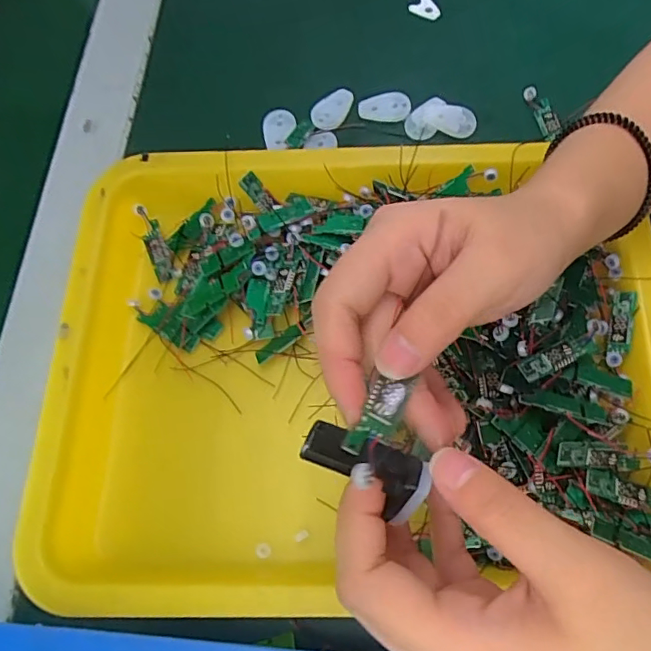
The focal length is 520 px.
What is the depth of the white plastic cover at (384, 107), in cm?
35.9
